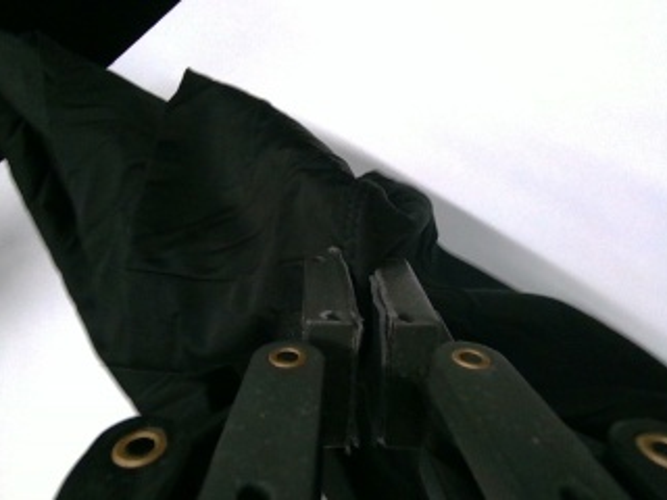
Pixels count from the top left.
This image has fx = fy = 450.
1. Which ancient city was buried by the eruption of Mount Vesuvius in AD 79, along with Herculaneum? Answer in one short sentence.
The city of Pompeii was buried by that eruption.
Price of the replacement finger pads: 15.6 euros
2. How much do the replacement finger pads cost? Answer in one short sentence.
The replacement finger pads cost 15.6 euros.
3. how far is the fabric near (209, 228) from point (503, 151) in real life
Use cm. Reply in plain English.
Around 16.0 centimeters.
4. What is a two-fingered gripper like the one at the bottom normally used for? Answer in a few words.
Grasping and holding objects
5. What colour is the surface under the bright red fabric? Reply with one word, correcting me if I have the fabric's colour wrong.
Dark
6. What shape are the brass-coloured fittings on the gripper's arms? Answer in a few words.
Round, like rings
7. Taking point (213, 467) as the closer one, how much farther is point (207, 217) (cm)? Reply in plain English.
My estimate is 15.2 centimeters.
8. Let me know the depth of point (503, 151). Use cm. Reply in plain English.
Its depth is about 24.9 centimeters.
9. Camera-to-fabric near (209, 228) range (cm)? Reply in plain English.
About 19.9 centimeters.
